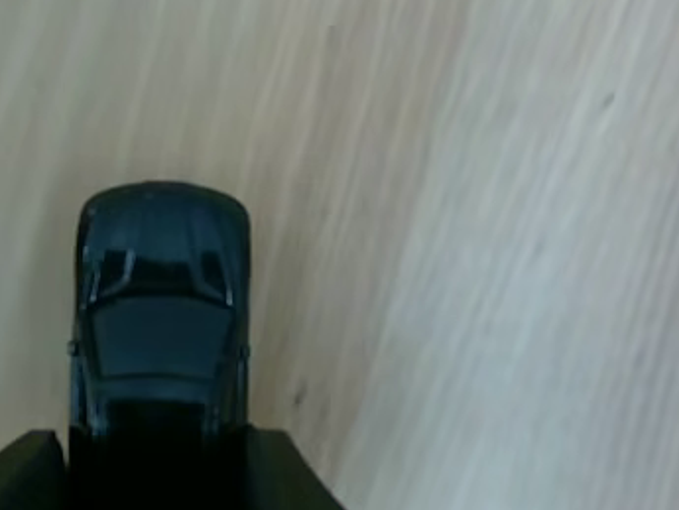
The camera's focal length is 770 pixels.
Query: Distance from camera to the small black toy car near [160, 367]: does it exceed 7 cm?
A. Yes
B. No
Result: A
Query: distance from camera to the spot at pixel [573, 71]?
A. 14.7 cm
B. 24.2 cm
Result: A
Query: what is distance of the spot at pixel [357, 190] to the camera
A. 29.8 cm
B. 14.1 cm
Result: B
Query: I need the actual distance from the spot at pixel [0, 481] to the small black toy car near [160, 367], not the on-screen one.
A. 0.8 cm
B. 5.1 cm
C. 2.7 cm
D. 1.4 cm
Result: C
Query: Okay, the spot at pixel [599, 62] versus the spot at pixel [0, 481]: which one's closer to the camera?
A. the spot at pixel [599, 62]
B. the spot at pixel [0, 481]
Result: B
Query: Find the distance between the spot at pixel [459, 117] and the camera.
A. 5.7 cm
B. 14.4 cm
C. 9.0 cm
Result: B
